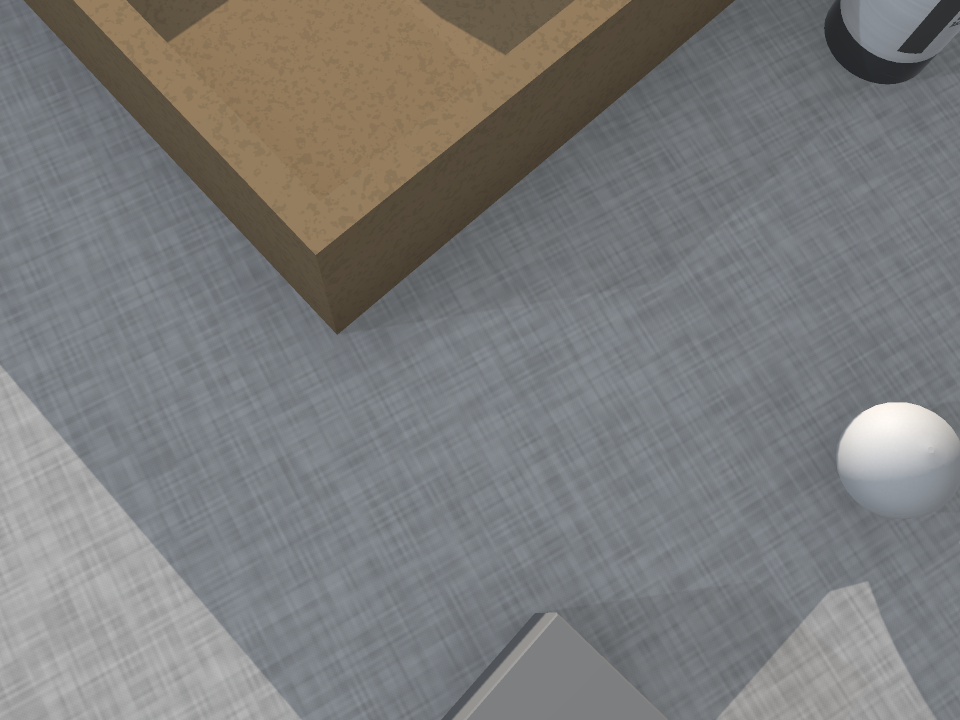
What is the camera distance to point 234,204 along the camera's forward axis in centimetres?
29.8

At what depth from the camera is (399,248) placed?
30.0cm

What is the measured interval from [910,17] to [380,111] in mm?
203

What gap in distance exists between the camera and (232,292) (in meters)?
0.324

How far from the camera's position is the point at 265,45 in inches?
13.78

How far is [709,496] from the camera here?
1.038ft

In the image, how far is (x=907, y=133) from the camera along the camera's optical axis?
36.4 centimetres

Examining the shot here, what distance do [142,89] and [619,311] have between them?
0.594 feet

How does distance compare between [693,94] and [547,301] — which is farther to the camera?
[693,94]

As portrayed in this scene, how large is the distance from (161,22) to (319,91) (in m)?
0.069

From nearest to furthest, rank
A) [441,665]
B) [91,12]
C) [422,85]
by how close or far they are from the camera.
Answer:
[91,12] → [441,665] → [422,85]

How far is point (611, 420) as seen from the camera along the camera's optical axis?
32.1 cm

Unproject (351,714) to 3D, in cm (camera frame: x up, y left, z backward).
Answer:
(-11.5, 4.2, -28.8)

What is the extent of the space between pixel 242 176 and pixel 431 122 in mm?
58

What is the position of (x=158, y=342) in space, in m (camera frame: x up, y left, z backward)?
(0.006, 0.115, -0.317)

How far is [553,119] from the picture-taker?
0.317m

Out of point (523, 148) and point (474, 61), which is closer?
point (523, 148)

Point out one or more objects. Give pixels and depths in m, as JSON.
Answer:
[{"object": "ball", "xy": [899, 460], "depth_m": 0.286}]
